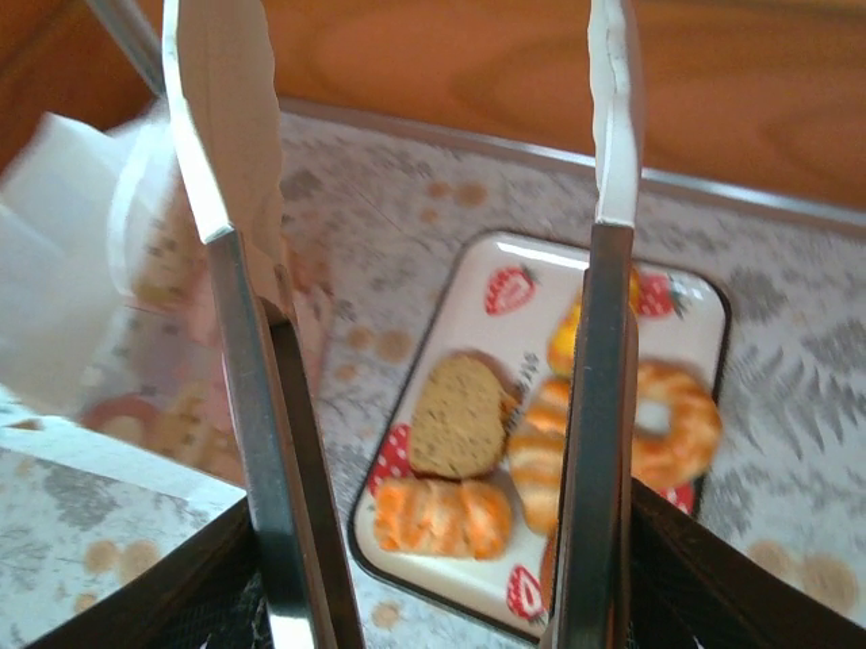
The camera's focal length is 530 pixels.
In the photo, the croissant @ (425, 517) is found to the left of the gripper.
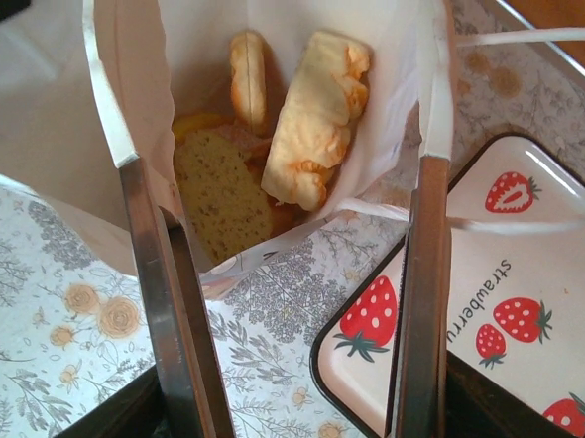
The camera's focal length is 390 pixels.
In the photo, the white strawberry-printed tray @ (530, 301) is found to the right of the gripper.
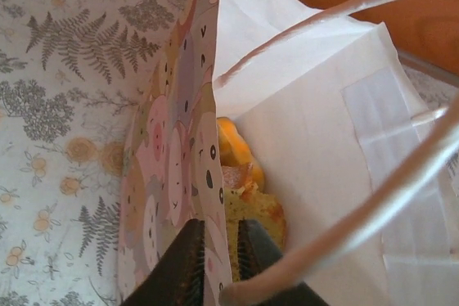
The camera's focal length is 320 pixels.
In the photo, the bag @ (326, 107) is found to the right of the gripper.
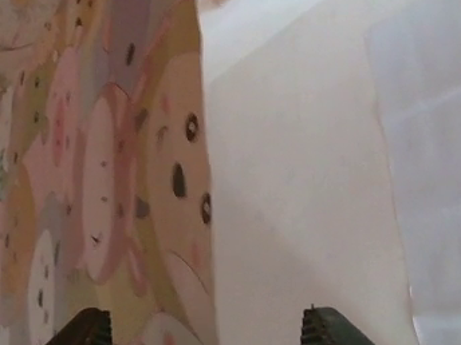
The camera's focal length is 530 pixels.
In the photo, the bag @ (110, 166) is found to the left of the gripper.
